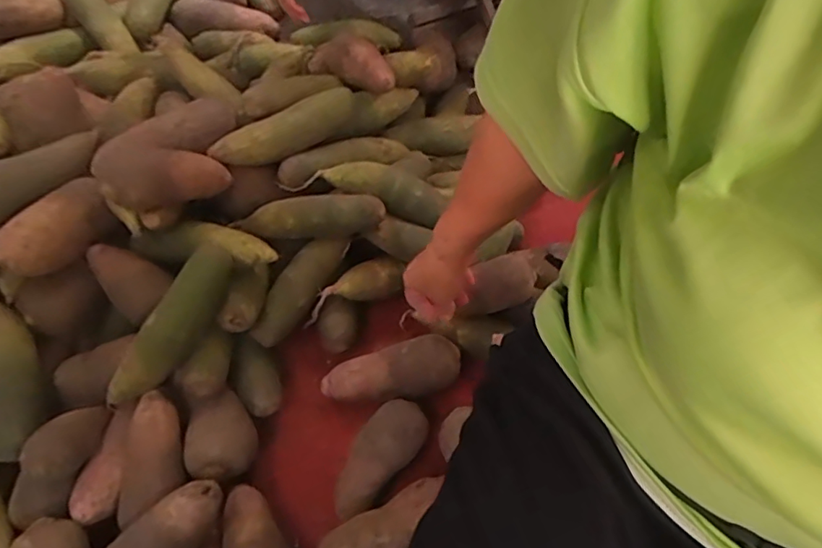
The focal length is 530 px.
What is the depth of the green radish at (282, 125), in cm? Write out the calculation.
Opposite edges: (217, 160), (355, 97)
Physical size ≈ 20.2 cm
Size in the image = √((355 - 217)² + (160 - 97)²) = 152 px
Distance = focal length · physical size / size in the image = 530 · 20.2 / 152 = 70.4 cm
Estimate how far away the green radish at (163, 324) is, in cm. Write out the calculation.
Opposite edges: (227, 251), (118, 405)
Physical size ≈ 21.8 cm
Size in the image = √((227 - 118)² + (405 - 251)²) = 189 px
Distance = focal length · physical size / size in the image = 530 · 21.8 / 189 = 61.1 cm
